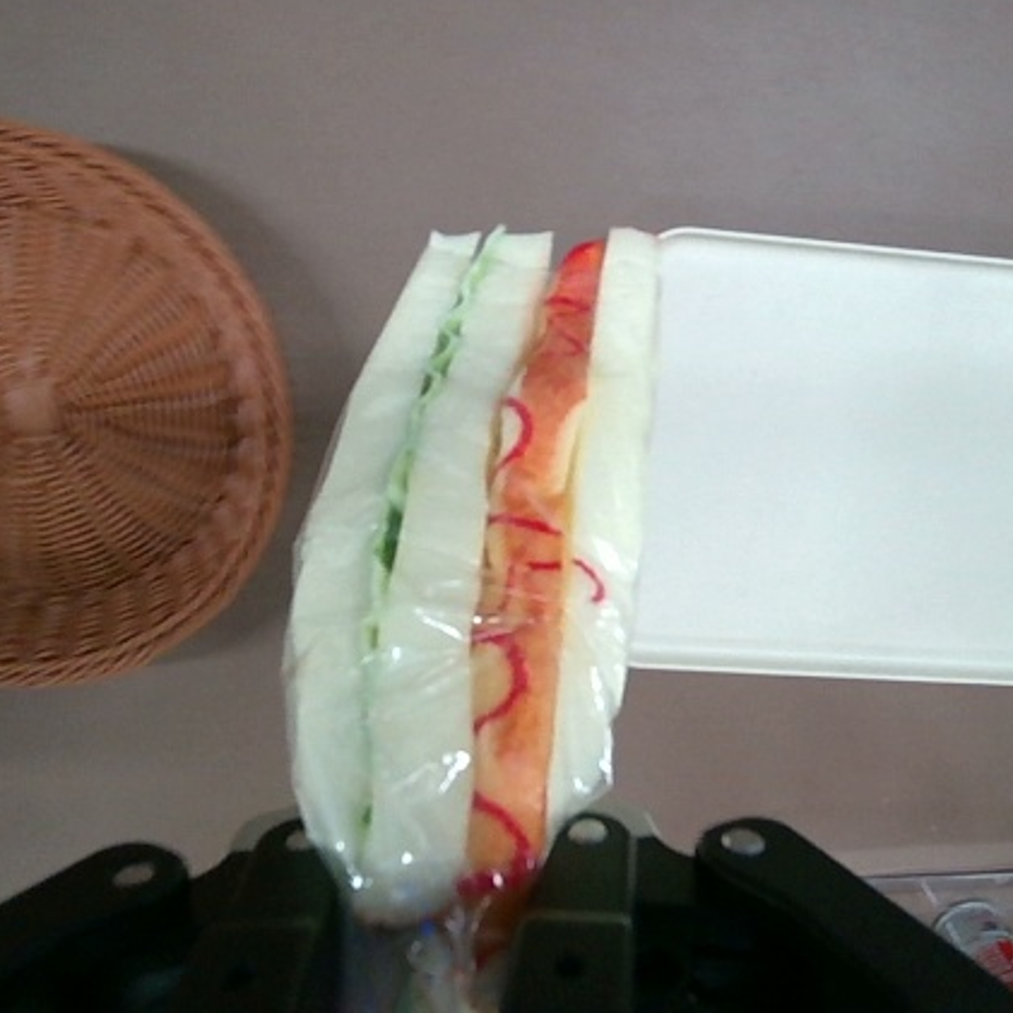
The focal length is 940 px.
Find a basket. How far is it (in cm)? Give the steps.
Position in the image: (44, 417)
Opposite edges: (43, 131), (43, 684)
Apparent size = 684 − 131 = 553 px
Actual size ≈ 28.9 cm
Depth = focal length × actual size / apparent size = 940 × 28.9 / 553 = 49.1 cm
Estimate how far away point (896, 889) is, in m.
0.642
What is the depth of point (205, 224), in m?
0.510
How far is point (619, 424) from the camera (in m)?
0.142
